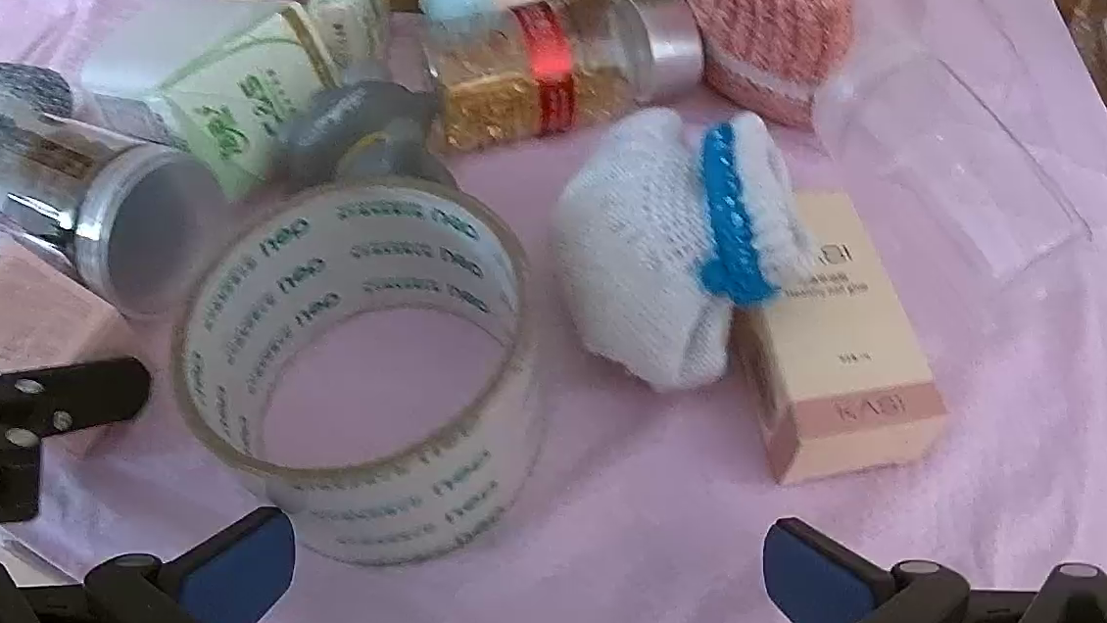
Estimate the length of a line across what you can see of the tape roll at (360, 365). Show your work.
Real span ≈ 9.0 cm
Edge pixels: (335, 184), (378, 563)
Span in the image = √((378 - 335)² + (563 - 184)²) = 381 px
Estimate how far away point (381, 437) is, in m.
0.183
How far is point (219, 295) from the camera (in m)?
0.162
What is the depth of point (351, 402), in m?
0.189
